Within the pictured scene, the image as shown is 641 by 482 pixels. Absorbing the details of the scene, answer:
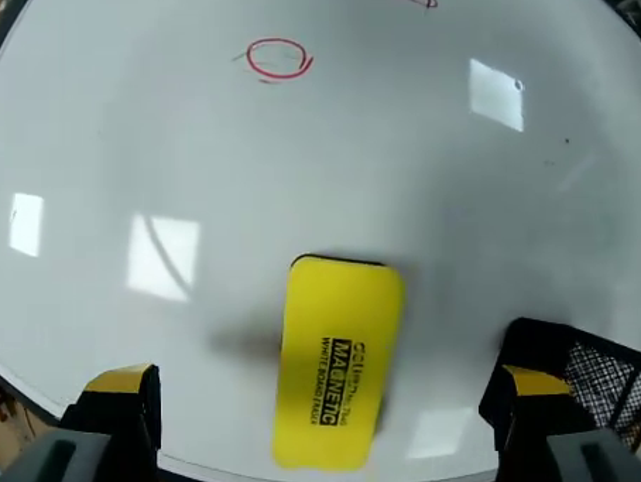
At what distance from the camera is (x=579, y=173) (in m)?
0.155

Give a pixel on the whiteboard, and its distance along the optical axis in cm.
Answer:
[153, 151], 14.1 cm

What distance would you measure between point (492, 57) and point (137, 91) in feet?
0.757

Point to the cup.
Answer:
(602, 371)

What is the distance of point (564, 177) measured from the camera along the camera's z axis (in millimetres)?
154

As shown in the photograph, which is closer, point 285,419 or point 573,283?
point 285,419

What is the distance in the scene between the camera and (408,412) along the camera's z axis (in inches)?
5.93

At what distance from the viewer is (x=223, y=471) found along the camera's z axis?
5.74 inches

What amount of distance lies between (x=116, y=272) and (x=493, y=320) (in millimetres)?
222

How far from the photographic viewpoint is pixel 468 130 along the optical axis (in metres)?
0.150

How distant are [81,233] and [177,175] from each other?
76mm

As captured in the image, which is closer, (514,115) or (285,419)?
(285,419)

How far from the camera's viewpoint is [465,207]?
0.492 ft

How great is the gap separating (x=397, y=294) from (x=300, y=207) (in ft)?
0.205

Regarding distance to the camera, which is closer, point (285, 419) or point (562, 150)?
point (285, 419)

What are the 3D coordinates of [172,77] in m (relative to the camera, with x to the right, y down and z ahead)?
(-0.087, -0.096, 0.140)

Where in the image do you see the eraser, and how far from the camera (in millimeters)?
(339, 320), 121 millimeters

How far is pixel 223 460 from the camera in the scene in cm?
14.5

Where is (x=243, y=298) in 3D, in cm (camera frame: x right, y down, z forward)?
(-3.9, 2.9, 14.4)

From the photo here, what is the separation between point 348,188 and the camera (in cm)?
14.6
